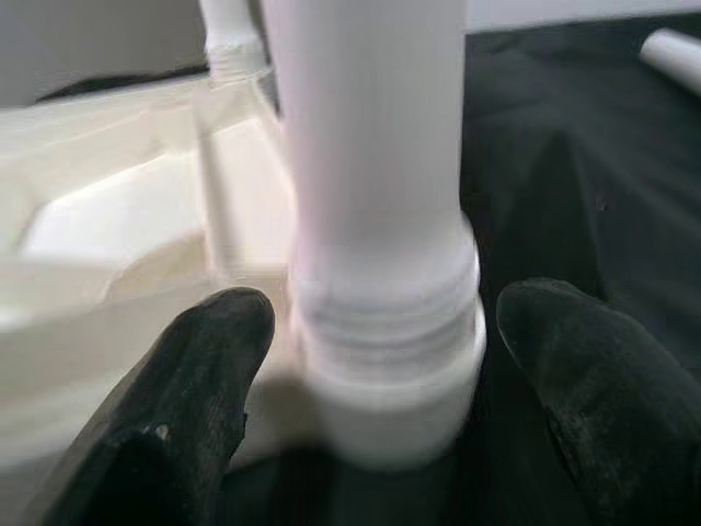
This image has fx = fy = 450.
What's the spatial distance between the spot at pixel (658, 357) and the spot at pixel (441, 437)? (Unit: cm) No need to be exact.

6 cm

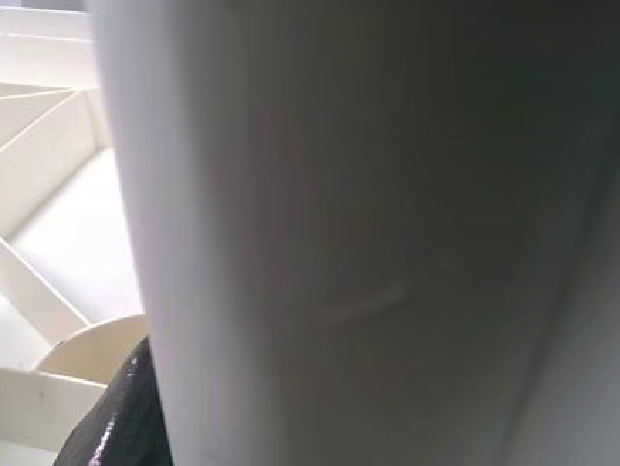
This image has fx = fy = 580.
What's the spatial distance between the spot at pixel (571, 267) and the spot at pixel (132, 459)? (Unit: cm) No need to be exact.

5 cm

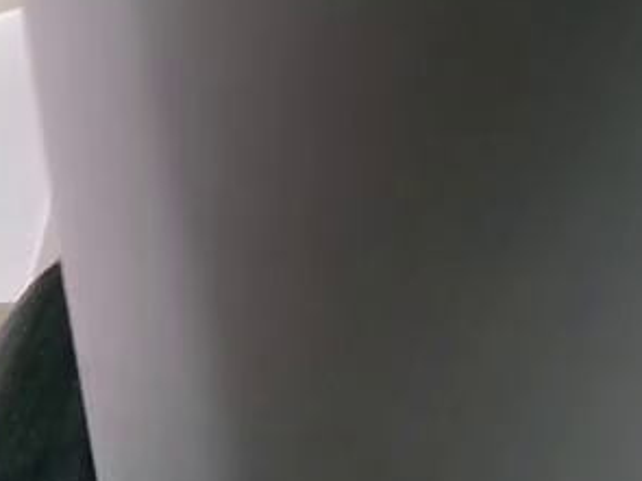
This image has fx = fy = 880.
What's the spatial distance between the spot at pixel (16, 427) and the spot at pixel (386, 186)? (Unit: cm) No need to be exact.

3 cm

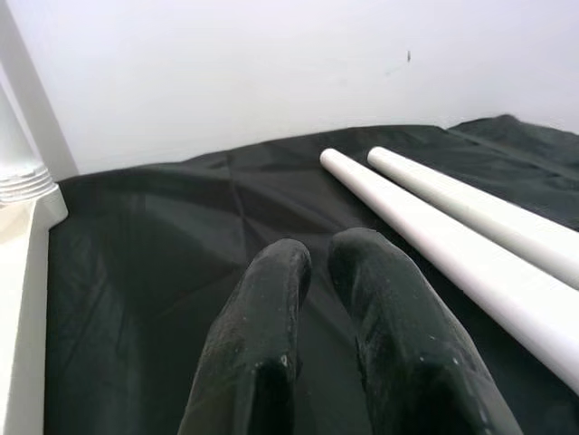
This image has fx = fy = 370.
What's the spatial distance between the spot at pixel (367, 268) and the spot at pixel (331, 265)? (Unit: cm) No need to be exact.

2 cm

